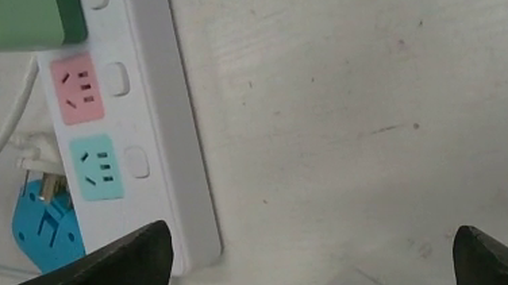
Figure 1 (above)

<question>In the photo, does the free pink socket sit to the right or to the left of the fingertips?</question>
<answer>left</answer>
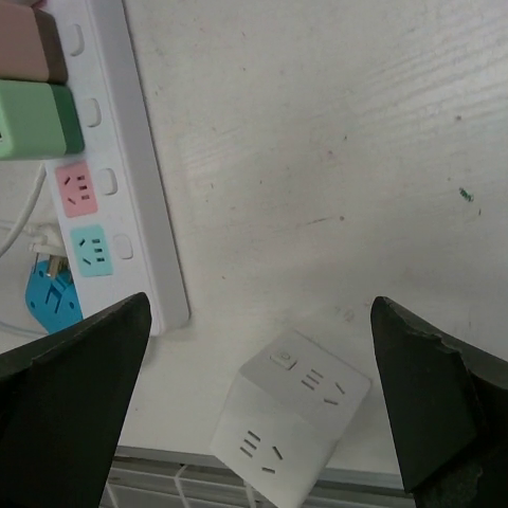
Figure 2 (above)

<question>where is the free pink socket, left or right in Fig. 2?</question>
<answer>left</answer>
